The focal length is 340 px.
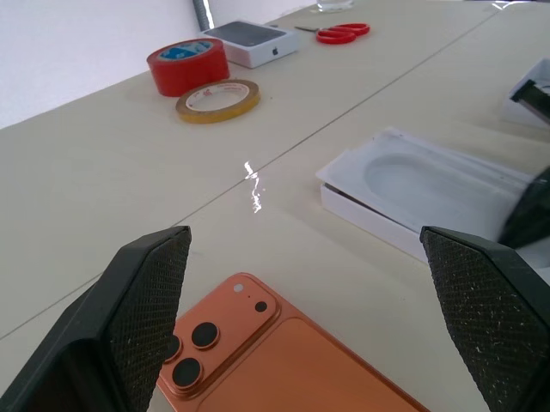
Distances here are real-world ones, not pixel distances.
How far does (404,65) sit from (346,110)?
136 millimetres

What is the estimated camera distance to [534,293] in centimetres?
6.3

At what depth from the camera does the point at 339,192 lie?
246 mm

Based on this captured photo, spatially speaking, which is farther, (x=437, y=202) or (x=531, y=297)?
(x=437, y=202)

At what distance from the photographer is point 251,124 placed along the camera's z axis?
381 mm

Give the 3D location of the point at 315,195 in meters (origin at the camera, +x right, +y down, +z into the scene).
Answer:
(0.033, -0.010, 0.271)

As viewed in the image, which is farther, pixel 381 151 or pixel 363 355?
pixel 381 151

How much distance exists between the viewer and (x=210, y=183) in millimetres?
308

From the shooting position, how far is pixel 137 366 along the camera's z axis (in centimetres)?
6.6

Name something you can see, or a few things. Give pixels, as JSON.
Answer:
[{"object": "phone", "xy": [284, 365]}]

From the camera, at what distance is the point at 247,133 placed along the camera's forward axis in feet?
1.203

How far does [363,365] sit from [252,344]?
57mm

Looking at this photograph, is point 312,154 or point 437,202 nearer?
point 437,202

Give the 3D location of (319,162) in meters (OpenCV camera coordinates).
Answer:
(0.040, -0.040, 0.303)

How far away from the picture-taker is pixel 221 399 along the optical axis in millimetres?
159

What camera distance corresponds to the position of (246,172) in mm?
311

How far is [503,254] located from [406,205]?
17.7 cm

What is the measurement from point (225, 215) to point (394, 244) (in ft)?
0.424
